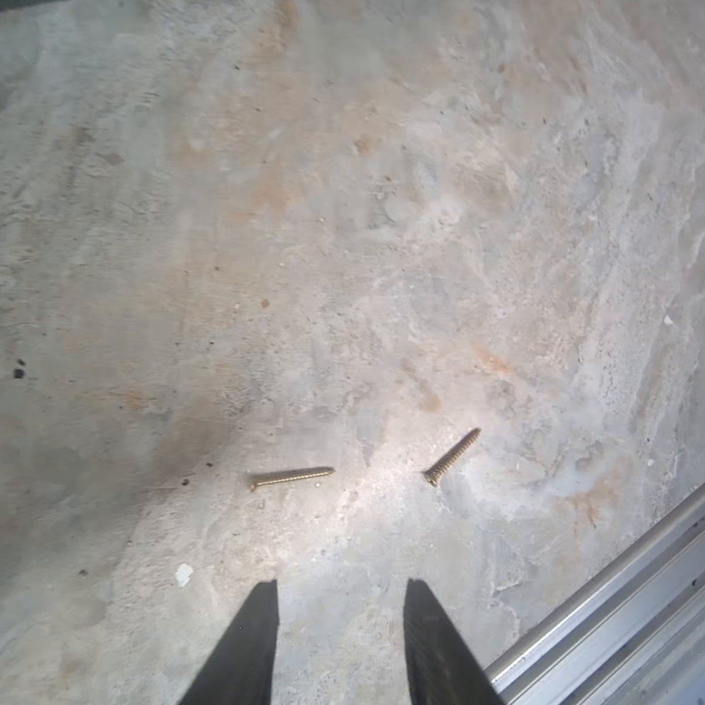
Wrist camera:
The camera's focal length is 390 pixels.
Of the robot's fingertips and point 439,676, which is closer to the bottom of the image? point 439,676
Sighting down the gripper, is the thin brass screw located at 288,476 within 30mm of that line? no
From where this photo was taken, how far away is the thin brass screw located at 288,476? 185mm
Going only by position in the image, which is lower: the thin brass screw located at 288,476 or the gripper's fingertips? the gripper's fingertips
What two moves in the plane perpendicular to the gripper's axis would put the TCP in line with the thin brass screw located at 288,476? left 23mm, then down 35mm
